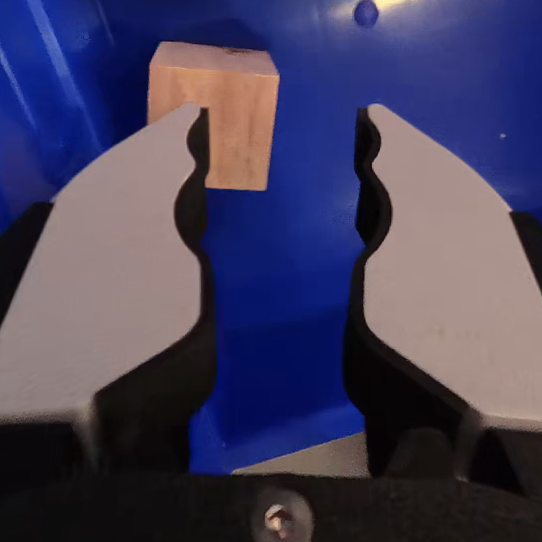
which one is more distant the surface at (99, 80) or the surface at (175, 280)
The surface at (99, 80) is the farther one.
which one is more distant the surface at (378, 134) or the surface at (467, 448)
The surface at (378, 134) is the farther one.
which one is more distant the surface at (292, 355) or the surface at (15, 47)
The surface at (292, 355) is the farther one.
